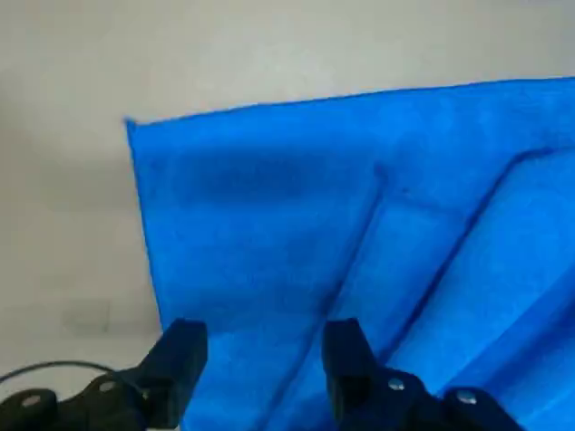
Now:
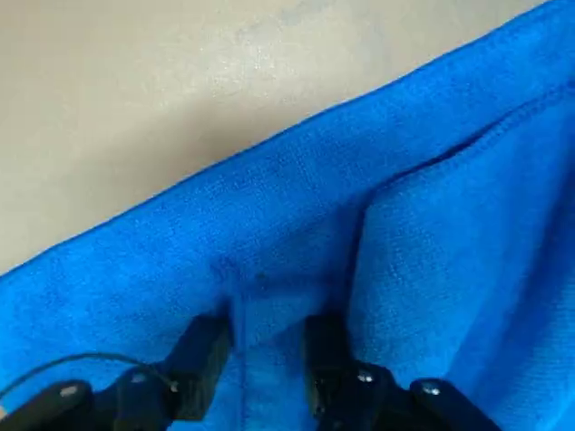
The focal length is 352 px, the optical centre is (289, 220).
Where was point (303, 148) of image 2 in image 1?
[484, 100]
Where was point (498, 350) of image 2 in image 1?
[556, 316]
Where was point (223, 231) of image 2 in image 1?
[396, 142]
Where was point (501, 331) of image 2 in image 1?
[564, 302]
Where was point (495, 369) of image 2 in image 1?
[549, 330]
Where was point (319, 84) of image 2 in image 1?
[515, 58]
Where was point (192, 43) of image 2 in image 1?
out of view
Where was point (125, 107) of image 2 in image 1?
[367, 17]
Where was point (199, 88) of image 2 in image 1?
[428, 25]
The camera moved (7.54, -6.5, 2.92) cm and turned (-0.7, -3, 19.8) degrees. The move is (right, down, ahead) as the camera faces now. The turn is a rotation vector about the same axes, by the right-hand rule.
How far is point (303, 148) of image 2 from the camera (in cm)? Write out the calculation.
In image 1: (484, 100)
Lens distortion: small
With the camera's turn undone = (484, 100) rotated by (0.7, 3, -19.8) degrees = (454, 28)
Shift in x = 454 − 303 = 151 px
Pixels from centre = 454 − 289 = 165 px
Depth = (focal length × move right − pixels from centre × move ahead) ÷ shift = (352 × 7.54 − 165 × 2.92) ÷ 151 = (2654.08 − 481.8) ÷ 151 = 2172.28 ÷ 151 = 14.4 cm
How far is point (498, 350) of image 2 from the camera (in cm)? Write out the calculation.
In image 1: (556, 316)
Lens distortion: small
With the camera's turn undone = (556, 316) rotated by (0.7, 3, -19.8) degrees = (603, 212)
Shift in y = 212 − 350 = -138 px
Pixels from centre = 212 − 220 = -8 px
Depth = (focal length × move down − pixels from centre × move ahead) ÷ shift = (352 × (-6.5) − (-8) × 2.92) ÷ (-138) = (-2288 − (-23.36)) ÷ (-138) = -2264.64 ÷ (-138) = 16.4 cm
